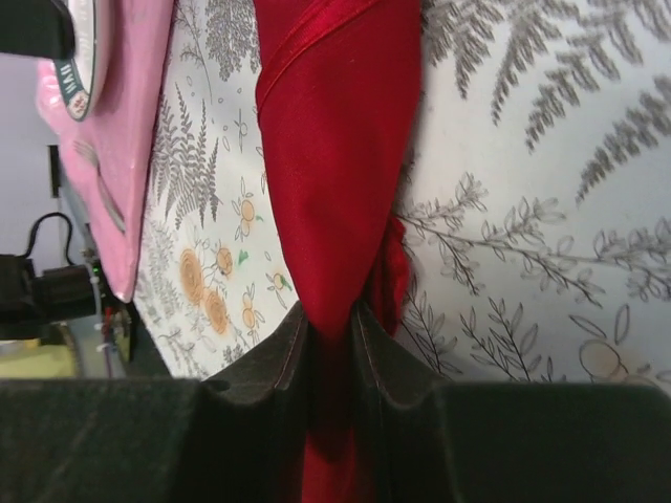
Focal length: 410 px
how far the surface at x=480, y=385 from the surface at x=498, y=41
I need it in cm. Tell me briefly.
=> My estimate is 10 cm.
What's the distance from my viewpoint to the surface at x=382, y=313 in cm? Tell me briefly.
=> The surface at x=382, y=313 sits about 15 cm away.
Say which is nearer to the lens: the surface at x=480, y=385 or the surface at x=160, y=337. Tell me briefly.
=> Going with the surface at x=480, y=385.
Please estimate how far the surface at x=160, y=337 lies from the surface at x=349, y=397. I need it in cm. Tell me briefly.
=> Around 29 cm.
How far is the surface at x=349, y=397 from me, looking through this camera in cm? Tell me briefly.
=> 13 cm.
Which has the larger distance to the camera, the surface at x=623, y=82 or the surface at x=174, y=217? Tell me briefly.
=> I think the surface at x=174, y=217.
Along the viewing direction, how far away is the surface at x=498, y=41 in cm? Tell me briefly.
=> Around 11 cm.
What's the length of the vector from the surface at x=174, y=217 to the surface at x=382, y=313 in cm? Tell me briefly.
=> Straight line: 21 cm.
